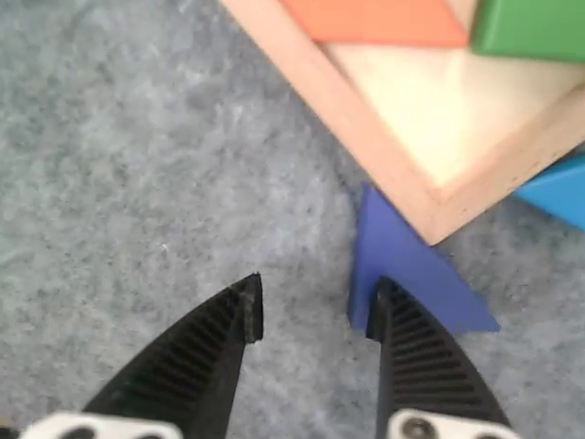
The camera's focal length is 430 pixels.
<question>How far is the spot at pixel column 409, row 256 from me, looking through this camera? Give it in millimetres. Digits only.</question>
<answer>128</answer>
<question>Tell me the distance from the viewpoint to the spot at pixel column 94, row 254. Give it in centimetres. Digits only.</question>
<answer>12.9</answer>
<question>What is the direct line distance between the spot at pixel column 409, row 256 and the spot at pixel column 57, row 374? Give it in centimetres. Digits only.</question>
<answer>12.6</answer>
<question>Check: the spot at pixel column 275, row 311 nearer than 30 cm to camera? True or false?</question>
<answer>True</answer>
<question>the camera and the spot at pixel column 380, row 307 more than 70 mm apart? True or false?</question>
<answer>True</answer>
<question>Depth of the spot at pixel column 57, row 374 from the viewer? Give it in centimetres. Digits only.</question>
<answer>14.9</answer>
